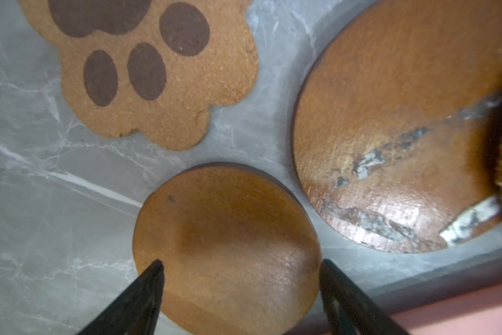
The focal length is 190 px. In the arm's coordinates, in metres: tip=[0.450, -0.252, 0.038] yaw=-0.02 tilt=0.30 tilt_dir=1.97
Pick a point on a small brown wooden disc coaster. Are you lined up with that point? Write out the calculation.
Small brown wooden disc coaster: pixel (227, 246)
Where the gripper would land: (242, 258)
Offset right in the image ≈ -0.009 m
Offset up in the image ≈ 0.006 m
Image right, in the arm's axes = (cos(yaw), sin(yaw)) = (cos(-0.02), sin(-0.02)) = (1.000, -0.020)
Image up, in the arm's axes = (-sin(yaw), cos(yaw)) = (0.020, 1.000)
Move = offset right × image right + offset up × image up = -0.009 × (1.000, -0.020) + 0.006 × (0.020, 1.000) = (-0.009, 0.006) m
Goal = tip + move = (0.450, -0.252) + (-0.009, 0.006) = (0.441, -0.246) m
Distance to move = √((-0.009)² + 0.006²) = 0.011 m
Lined up (within 0.02 m)? 0.011 < 0.02, so yes
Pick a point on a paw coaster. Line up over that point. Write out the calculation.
Paw coaster: pixel (154, 73)
Where the gripper would land: (242, 258)
Offset right in the image ≈ -0.044 m
Offset up in the image ≈ 0.091 m
Image right, in the arm's axes = (cos(yaw), sin(yaw)) = (cos(-0.02), sin(-0.02)) = (1.000, -0.020)
Image up, in the arm's axes = (-sin(yaw), cos(yaw)) = (0.020, 1.000)
Move = offset right × image right + offset up × image up = -0.044 × (1.000, -0.020) + 0.091 × (0.020, 1.000) = (-0.042, 0.092) m
Goal = tip + move = (0.450, -0.252) + (-0.042, 0.092) = (0.408, -0.160) m
Distance to move = √((-0.042)² + 0.092²) = 0.101 m
Already lined up (within 0.02 m)? 0.101 ≥ 0.02, so no
